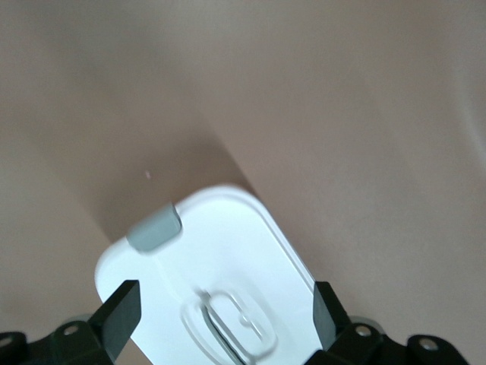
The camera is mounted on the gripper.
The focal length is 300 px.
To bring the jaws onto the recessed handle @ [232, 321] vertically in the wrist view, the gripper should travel 0.122 meters down.
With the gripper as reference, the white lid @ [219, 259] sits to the left.
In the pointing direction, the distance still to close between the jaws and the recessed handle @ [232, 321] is 0.188 meters.
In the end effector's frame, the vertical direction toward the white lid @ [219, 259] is down.
